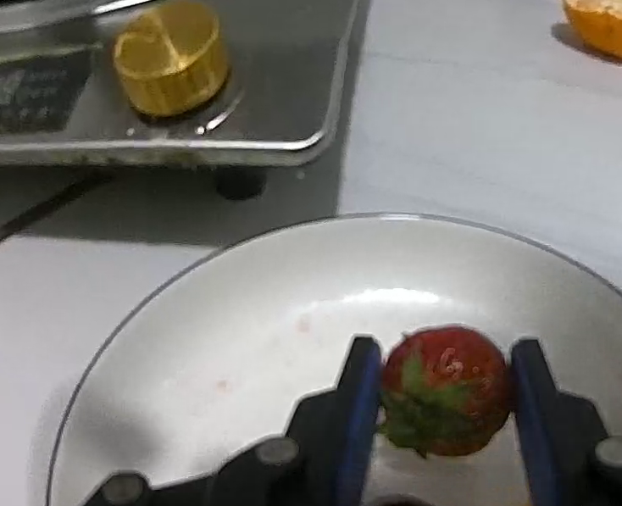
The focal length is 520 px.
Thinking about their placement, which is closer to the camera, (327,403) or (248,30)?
(327,403)

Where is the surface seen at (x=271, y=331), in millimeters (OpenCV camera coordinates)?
(-14, 26, 171)

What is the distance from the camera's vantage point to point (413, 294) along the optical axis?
172mm

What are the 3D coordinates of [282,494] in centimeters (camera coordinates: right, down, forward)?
(-0.6, 3.8, 7.8)

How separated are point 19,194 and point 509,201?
0.259 metres

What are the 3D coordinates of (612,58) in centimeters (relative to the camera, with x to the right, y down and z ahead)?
(23.4, -15.7, 34.2)

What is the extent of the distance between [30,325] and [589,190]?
0.267 m

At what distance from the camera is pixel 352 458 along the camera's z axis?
8.8 cm

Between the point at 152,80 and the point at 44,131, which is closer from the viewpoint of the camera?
the point at 152,80

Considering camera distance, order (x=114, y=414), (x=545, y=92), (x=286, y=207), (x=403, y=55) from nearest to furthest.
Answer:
(x=114, y=414) → (x=286, y=207) → (x=545, y=92) → (x=403, y=55)

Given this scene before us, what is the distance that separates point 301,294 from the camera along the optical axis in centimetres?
17.4

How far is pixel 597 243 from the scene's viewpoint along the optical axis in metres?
0.204

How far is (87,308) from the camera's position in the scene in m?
0.200

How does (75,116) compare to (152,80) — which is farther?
(75,116)

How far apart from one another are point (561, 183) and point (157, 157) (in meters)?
0.188

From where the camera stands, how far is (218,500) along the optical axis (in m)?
0.073

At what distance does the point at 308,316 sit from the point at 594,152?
0.629ft

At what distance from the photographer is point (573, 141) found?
26.1 cm

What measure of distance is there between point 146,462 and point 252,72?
13.1cm

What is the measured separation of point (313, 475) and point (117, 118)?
14.2 cm

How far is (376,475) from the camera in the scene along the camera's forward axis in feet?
0.459

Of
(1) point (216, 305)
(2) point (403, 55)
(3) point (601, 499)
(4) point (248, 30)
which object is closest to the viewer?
(3) point (601, 499)

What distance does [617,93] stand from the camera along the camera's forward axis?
0.989 feet
